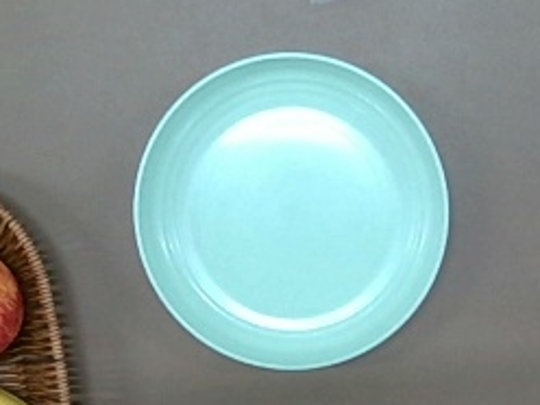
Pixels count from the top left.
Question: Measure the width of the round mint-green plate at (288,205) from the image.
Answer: 19.8 cm

